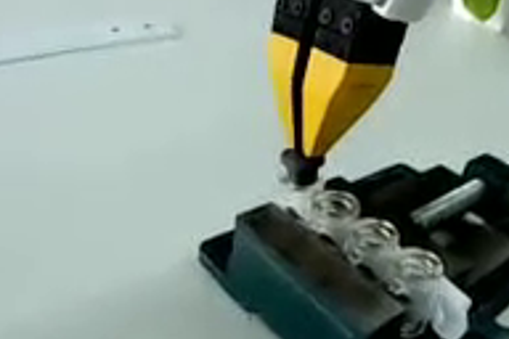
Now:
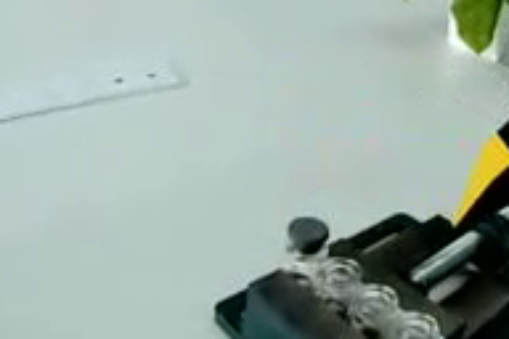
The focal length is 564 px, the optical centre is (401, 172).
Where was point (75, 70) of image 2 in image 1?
[71, 21]
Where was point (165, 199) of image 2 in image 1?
[156, 143]
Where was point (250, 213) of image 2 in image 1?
[244, 158]
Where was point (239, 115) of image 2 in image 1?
[237, 67]
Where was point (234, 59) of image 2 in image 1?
[234, 16]
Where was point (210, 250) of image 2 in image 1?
[200, 192]
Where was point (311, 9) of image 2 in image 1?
out of view
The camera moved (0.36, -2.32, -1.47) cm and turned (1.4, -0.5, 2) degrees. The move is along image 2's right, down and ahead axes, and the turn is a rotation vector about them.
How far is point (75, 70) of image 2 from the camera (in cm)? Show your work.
In image 1: (71, 21)
Lens distortion: too large to triangulate
Estimated depth ~ 50.6 cm
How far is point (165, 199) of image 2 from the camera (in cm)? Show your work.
In image 1: (156, 143)
Lens distortion: too large to triangulate
Estimated depth ~ 34.7 cm
